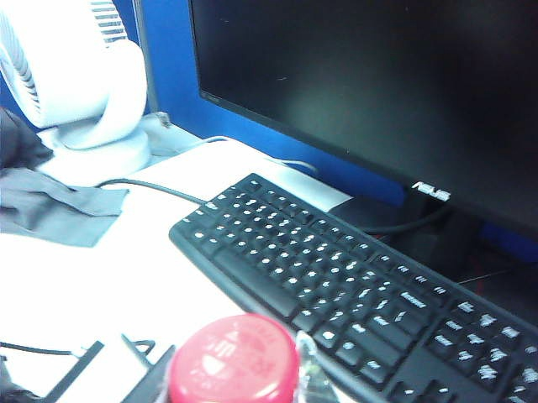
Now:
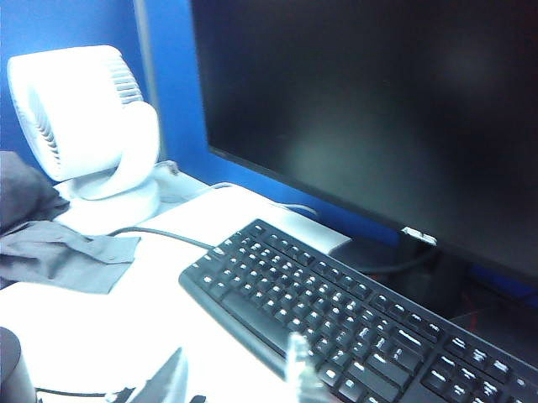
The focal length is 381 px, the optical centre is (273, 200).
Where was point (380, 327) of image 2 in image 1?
[382, 288]
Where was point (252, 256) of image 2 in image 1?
[247, 212]
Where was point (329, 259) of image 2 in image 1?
[330, 217]
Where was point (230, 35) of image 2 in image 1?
out of view
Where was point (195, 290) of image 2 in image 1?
[186, 247]
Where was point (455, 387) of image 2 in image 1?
[461, 353]
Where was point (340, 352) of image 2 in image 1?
[339, 313]
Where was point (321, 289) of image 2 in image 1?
[320, 248]
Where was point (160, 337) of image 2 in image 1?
[147, 294]
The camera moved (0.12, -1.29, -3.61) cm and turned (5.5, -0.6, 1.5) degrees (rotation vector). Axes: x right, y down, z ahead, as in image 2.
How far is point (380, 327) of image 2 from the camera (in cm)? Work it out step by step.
Match in image 1: (382, 288)
Lens distortion: small
With the camera's turn undone = (382, 288) rotated by (-5.5, 0.6, -1.5) degrees = (392, 325)
Disparity in x = 392 - 380 = 12 px
Pixels from centre = 392 - 273 = 119 px
Depth = (focal length * move right - pixels from centre * move ahead) / disparity = (381 * 0.12 - 119 * (-3.61)) / 12 = (45.72 - (-429.59)) / 12 = 475.31 / 12 = 39.6 cm
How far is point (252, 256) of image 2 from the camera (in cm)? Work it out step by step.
Match in image 1: (247, 212)
Lens distortion: small
With the camera's turn undone = (247, 212) rotated by (-5.5, 0.6, -1.5) degrees = (252, 249)
Disparity in y = 249 - 256 = -7 px, too small to triangulate
Estimated depth ≈ 49.5 cm
